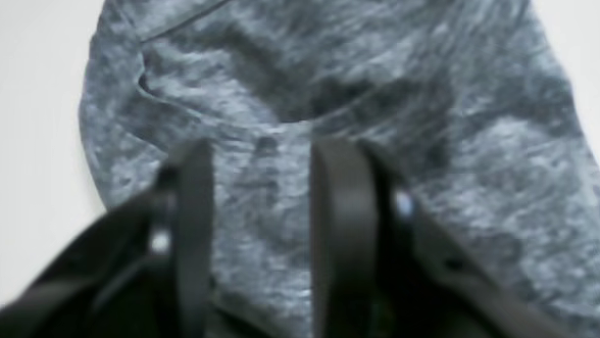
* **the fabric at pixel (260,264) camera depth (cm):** 19.6
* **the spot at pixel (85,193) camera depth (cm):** 25.4
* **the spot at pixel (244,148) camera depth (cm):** 21.4
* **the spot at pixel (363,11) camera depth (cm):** 20.8
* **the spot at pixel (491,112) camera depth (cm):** 18.3
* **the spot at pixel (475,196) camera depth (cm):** 17.9
